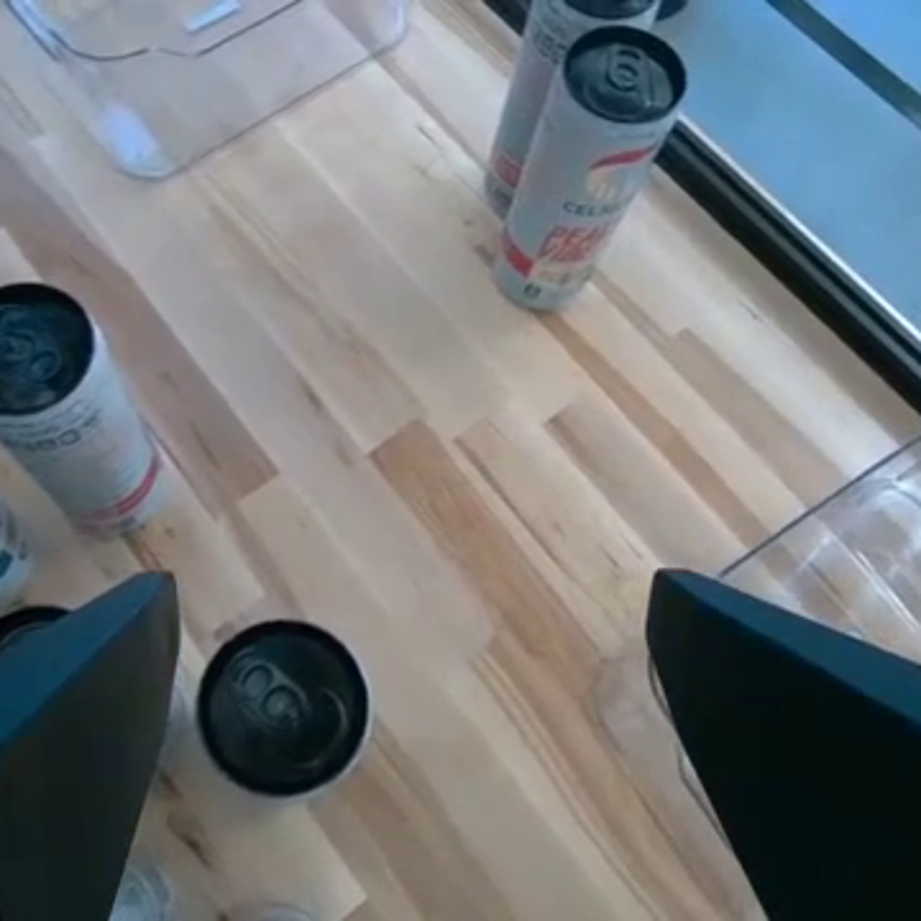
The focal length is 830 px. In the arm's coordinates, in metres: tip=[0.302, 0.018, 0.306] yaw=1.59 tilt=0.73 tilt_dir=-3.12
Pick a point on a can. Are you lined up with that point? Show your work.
Can: pixel (285, 704)
Spot straight below the gripper: (378, 705)
Offset right in the image ≈ -0.030 m
Offset up in the image ≈ 0.000 m
Image right, in the arm's axes = (cos(yaw), sin(yaw)) = (cos(1.59), sin(1.59)) = (-0.019, 1.000)
Image up, in the arm's axes = (-sin(yaw), cos(yaw)) = (-1.000, -0.019)
Move = offset right * image right + offset up * image up = -0.030 * (-0.019, 1.000) + 0.000 * (-1.000, -0.019) = (0.001, -0.030) m
Goal = tip + move = (0.302, 0.018) + (0.001, -0.030) = (0.303, -0.012) m
Distance to move = sqrt(0.001^2 + (-0.030)^2) = 0.030 m
Lined up (within 0.02 m)? 0.030 >= 0.02, so no
